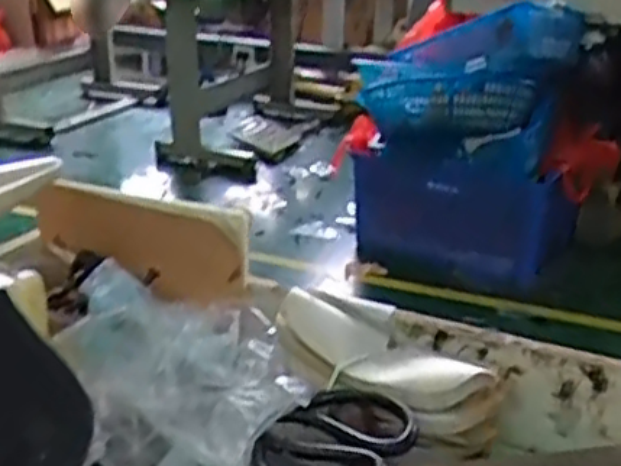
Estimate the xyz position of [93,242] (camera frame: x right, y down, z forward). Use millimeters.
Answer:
(-178, 8, 719)

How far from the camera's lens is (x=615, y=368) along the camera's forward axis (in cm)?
57.5

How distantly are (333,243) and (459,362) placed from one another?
1.995m

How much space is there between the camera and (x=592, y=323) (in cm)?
231.3

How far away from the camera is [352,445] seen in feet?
1.770

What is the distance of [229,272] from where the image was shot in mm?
659

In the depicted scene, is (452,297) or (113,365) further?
(452,297)

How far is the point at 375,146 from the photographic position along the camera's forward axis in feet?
7.714

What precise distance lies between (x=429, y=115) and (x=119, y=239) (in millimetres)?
1546

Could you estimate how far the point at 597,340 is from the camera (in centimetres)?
237.8

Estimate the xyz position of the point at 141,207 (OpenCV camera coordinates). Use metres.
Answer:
(-0.131, -0.020, 0.679)

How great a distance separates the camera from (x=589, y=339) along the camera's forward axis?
241.2 cm

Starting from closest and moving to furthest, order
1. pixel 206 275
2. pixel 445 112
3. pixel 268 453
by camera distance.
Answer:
pixel 268 453
pixel 206 275
pixel 445 112

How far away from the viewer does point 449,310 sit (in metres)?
2.403

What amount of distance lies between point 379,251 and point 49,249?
167.4 centimetres

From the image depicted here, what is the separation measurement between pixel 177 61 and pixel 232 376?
2.426m

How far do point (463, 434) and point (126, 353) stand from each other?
239 millimetres

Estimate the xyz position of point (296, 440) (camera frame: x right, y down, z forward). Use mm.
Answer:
(-9, 134, 562)

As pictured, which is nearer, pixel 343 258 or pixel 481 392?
pixel 481 392

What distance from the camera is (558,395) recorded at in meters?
0.596

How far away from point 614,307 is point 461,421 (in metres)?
2.273

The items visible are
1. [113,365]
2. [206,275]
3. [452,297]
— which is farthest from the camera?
[452,297]

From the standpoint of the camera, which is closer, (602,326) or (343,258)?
(602,326)
